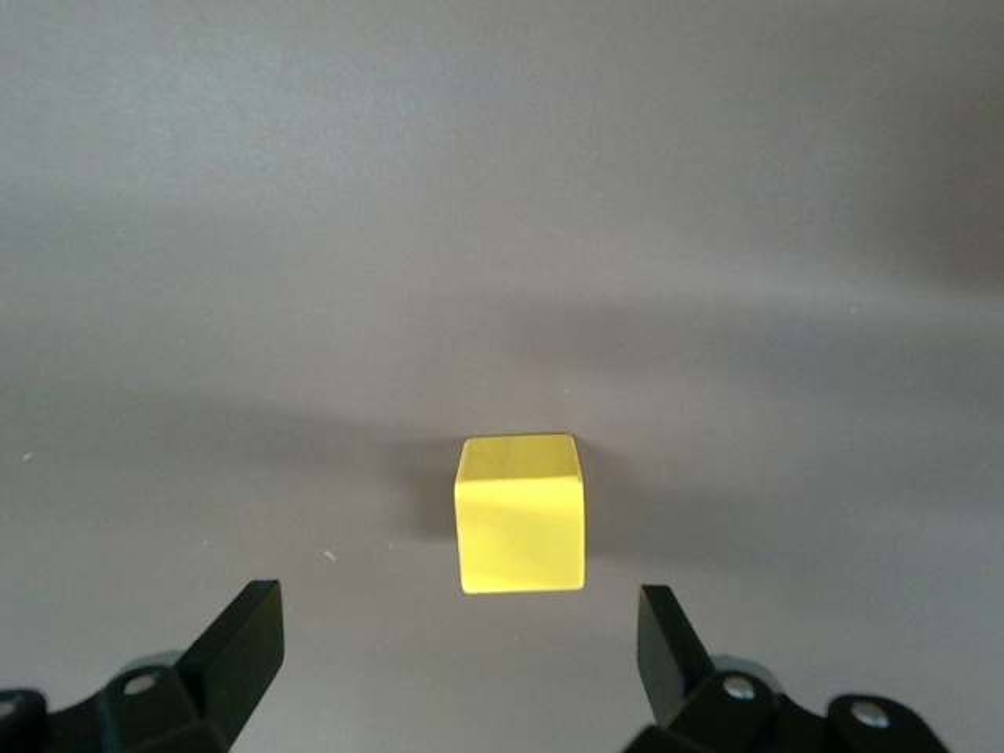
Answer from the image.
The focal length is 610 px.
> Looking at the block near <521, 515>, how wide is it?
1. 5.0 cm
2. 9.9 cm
1
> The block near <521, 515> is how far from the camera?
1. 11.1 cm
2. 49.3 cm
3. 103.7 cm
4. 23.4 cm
4
